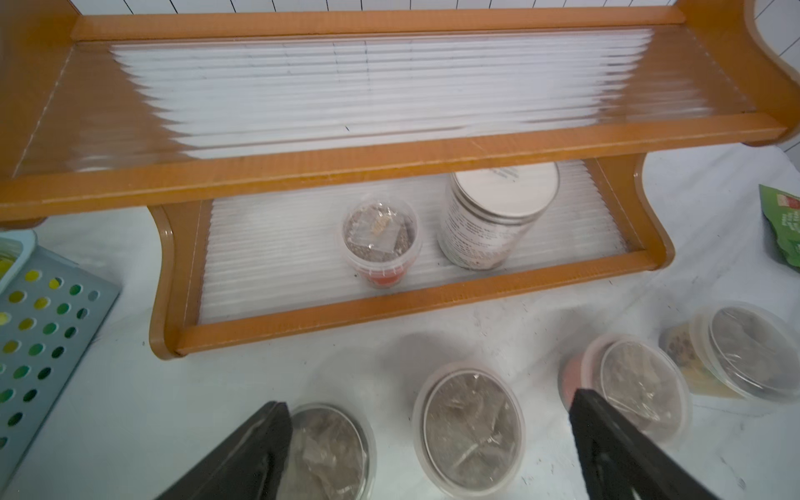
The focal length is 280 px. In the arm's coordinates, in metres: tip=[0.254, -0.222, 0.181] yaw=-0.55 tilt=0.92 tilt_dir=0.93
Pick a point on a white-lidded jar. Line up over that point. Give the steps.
White-lidded jar: pixel (496, 200)
Where the gripper would land: (389, 400)
Error right in the picture ≈ 0.068 m
Error up in the picture ≈ 0.121 m
Picture right, in the arm's axes = (cos(yaw), sin(yaw)) = (cos(-0.55), sin(-0.55)) = (0.853, -0.523)
Picture up, in the arm's axes = (-sin(yaw), cos(yaw)) = (0.523, 0.853)
Move = error right · picture right + error up · picture up = 0.068 · (0.853, -0.523) + 0.121 · (0.523, 0.853) = (0.121, 0.068) m
Target = tip + move = (0.254, -0.222) + (0.121, 0.068) = (0.375, -0.154) m
Distance to move = √(0.121² + 0.068²) = 0.139 m
Lined up before the move (within 0.02 m)? 0.139 ≥ 0.02, so no
